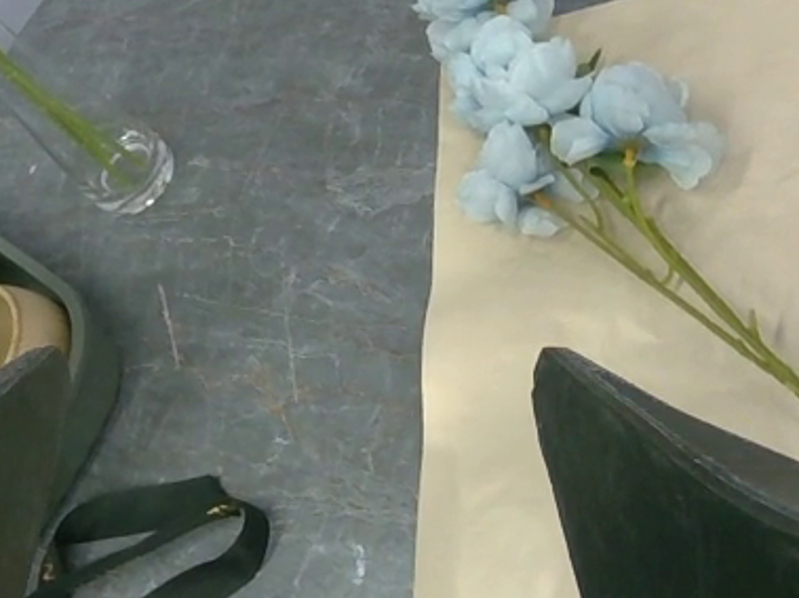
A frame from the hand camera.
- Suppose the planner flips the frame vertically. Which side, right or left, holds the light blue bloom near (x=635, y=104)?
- right
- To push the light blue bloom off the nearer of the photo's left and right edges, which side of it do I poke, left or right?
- left
